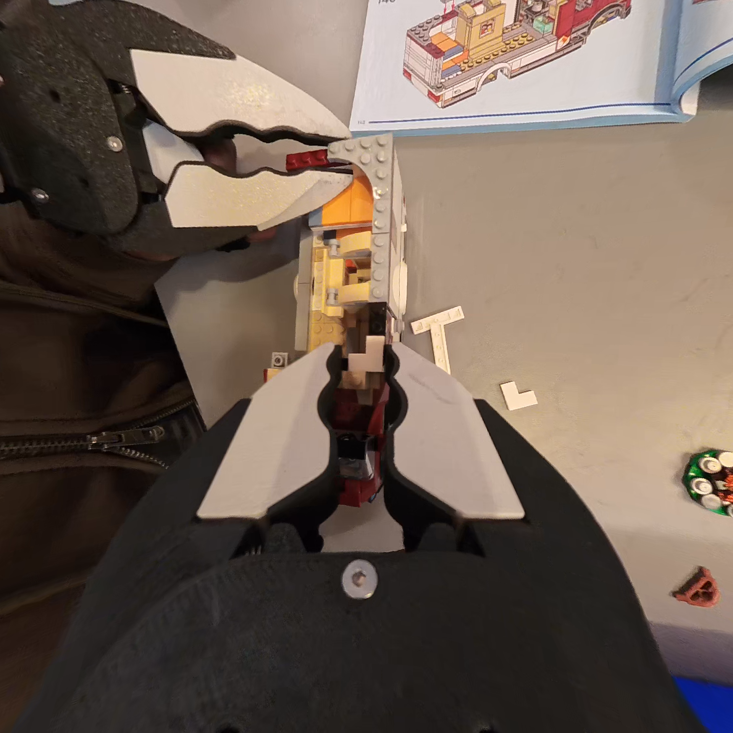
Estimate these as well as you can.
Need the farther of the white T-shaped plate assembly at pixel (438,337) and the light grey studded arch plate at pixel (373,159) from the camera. white T-shaped plate assembly
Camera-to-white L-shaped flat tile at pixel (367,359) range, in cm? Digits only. 14
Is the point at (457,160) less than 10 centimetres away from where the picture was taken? No.
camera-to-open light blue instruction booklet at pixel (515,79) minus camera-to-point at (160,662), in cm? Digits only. 15
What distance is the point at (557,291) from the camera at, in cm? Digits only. 18
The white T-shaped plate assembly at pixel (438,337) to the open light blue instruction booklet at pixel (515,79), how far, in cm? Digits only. 17
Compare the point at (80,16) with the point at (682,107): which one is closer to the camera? point at (80,16)
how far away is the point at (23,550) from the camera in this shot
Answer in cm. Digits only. 13
